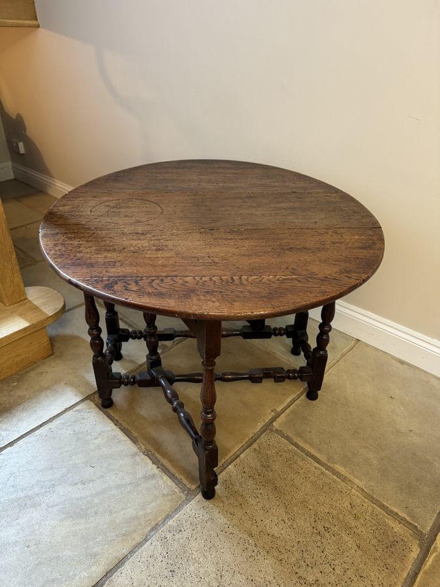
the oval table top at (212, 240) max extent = 105 centimetres
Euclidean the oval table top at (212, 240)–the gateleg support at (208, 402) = 49 centimetres
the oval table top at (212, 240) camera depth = 171 centimetres
